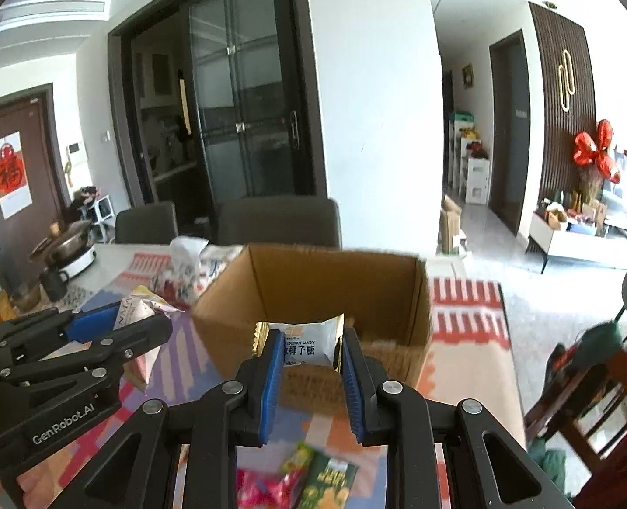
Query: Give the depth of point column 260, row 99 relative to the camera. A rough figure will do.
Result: It's about 130 centimeters away.
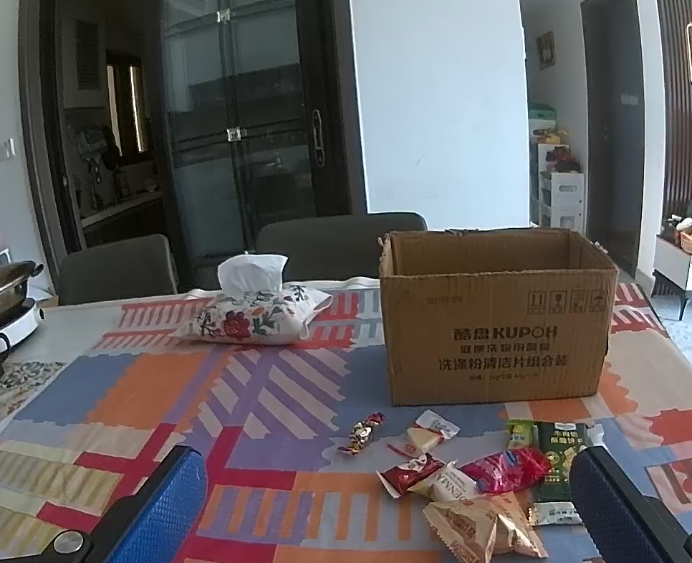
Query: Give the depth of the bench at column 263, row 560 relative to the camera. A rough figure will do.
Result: It's about 28 centimeters away.
